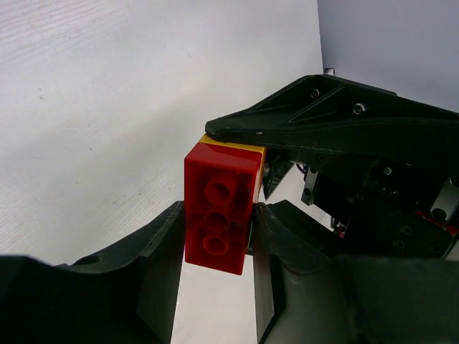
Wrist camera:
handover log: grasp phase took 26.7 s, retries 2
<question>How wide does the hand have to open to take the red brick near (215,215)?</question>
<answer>3.2 centimeters.</answer>
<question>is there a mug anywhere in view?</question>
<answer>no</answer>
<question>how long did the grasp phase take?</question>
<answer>26.7 s</answer>
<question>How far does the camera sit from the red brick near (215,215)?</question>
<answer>13.8 centimeters.</answer>
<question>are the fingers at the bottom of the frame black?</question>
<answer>yes</answer>
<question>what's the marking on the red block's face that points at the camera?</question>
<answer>three round tubes in a row</answer>
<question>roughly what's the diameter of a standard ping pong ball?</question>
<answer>40 mm</answer>
